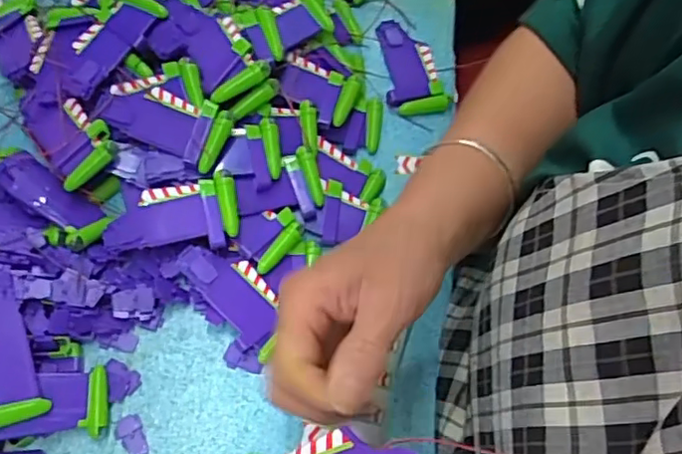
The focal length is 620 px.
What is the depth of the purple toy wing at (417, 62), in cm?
49.2
